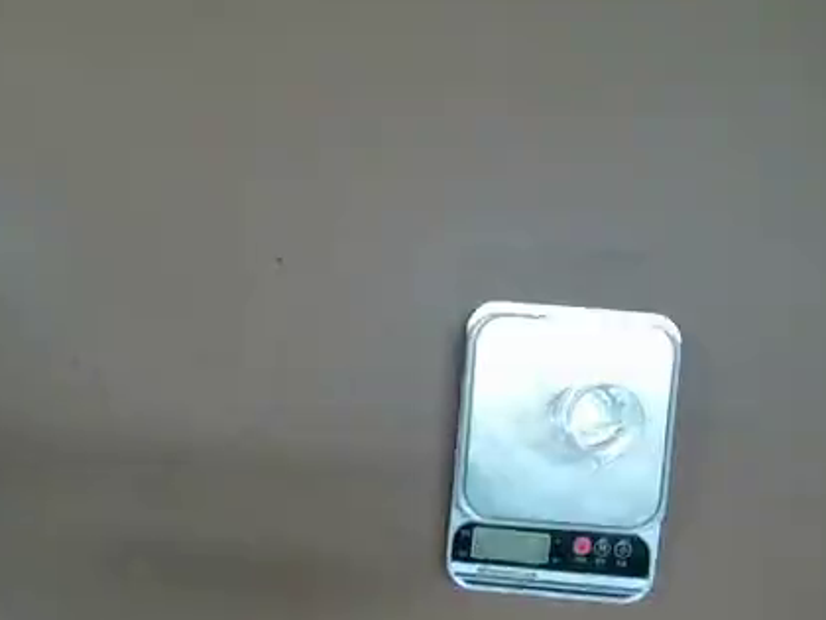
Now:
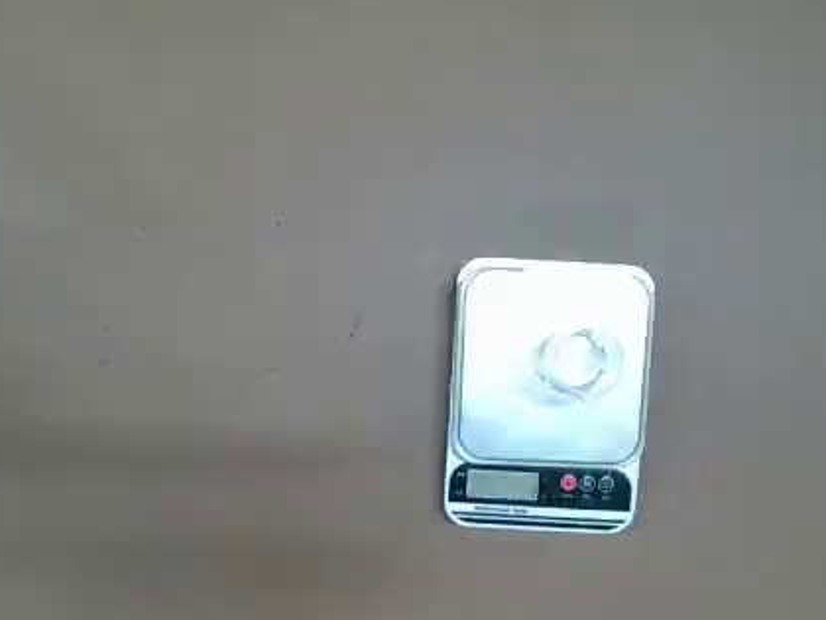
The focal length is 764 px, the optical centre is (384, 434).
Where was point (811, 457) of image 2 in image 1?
out of view
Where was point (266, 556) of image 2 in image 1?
[254, 611]
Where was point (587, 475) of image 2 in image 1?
[602, 539]
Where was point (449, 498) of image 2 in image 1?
[452, 558]
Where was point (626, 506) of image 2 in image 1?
[644, 574]
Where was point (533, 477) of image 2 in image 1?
[545, 539]
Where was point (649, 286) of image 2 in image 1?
[675, 337]
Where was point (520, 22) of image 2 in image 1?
[544, 54]
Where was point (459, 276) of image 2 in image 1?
[469, 321]
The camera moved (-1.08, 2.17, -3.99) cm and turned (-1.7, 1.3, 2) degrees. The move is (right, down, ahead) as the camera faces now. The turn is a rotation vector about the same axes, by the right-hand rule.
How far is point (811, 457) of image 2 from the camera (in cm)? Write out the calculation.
In image 1: out of view, so can't triangulate
Estimated depth ≈ 59.6 cm
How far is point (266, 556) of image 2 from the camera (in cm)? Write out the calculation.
In image 1: (254, 611)
Lens distortion: small
With the camera's turn undone = (254, 611) rotated by (1.7, -1.3, -2) degrees = (243, 593)
Disparity in y = 593 - 556 = 37 px
Pixels from centre = 593 - 434 = 159 px
Depth = (focal length × move down - pixels from centre × move ahead) / disparity = (764 × 2.17 - 159 × (-3.99)) / 37 = (1657.88 - (-634.41)) / 37 = 2292.29 / 37 = 62.0 cm
